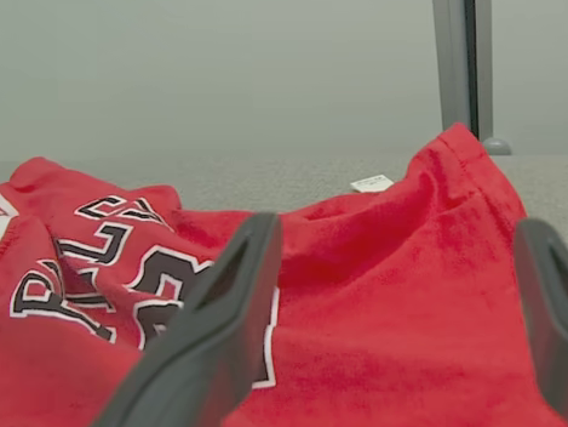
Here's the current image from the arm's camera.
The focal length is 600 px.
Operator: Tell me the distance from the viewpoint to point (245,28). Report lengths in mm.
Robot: 766 millimeters
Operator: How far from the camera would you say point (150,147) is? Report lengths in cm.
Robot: 93.1 centimeters
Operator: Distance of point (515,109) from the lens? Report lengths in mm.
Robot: 683 millimeters
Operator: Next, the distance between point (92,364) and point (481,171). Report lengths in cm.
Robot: 21.2 centimeters
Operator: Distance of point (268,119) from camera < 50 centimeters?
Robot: no
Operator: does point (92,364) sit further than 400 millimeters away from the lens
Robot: no
